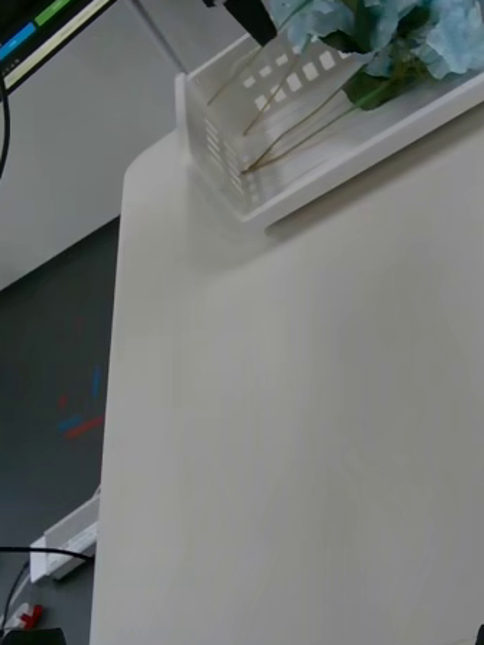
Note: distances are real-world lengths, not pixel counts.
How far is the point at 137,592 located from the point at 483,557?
0.269m

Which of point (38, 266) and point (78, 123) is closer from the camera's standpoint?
point (78, 123)

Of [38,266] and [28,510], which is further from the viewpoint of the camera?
[38,266]

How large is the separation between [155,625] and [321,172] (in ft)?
1.463

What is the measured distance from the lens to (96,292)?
8.436ft

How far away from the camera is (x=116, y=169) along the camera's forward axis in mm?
2605

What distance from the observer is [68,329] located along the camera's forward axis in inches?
98.47

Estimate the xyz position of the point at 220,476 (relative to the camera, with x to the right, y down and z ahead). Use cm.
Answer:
(-1.8, 13.0, 47.0)

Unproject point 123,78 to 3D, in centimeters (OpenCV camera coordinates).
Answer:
(-46.5, -95.8, 231.4)

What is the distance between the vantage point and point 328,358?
1.592ft

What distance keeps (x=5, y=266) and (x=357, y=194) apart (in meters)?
2.721

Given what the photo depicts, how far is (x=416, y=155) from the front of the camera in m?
0.591

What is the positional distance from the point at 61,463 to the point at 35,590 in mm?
423

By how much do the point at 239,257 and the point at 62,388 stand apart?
5.813 ft

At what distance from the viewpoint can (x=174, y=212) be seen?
81.4 cm

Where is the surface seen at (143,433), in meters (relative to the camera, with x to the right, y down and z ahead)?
(-0.097, 0.111, 0.559)

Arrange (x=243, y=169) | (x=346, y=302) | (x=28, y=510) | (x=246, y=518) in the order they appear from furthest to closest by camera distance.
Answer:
(x=28, y=510), (x=243, y=169), (x=346, y=302), (x=246, y=518)

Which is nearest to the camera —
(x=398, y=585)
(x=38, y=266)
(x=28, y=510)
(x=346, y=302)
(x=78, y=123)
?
(x=398, y=585)

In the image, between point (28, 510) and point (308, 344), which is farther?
point (28, 510)

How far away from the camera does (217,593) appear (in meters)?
0.403

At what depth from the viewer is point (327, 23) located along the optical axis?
580 mm

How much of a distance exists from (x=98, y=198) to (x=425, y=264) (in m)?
2.422

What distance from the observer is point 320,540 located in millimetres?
385
